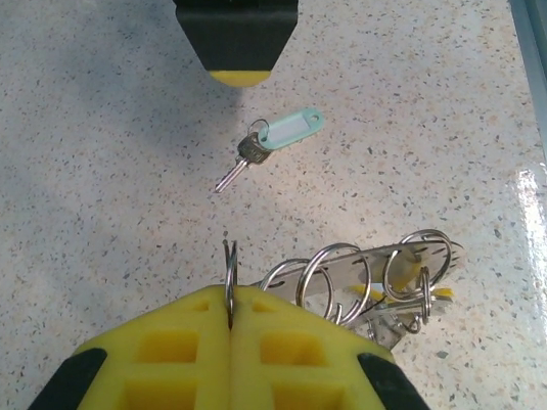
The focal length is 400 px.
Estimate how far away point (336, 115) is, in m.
0.284
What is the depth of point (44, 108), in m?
0.383
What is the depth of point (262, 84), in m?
0.318
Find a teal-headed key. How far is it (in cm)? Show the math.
Position in the image: (302, 124)
Edges: (260, 142), (322, 115)
Size in the image = √((322 − 260)² + (142 − 115)²) = 68 px
True size ≈ 4.9 cm
Distance from the camera = focal length × true size / size in the image = 400 × 4.9 / 68 = 28.8 cm
